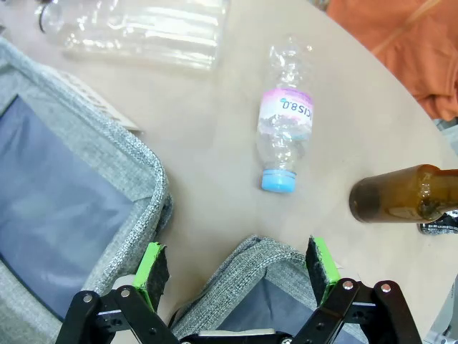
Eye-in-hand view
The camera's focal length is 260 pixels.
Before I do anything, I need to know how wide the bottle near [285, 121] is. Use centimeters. 5.7 cm
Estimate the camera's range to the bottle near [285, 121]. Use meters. 0.264 m
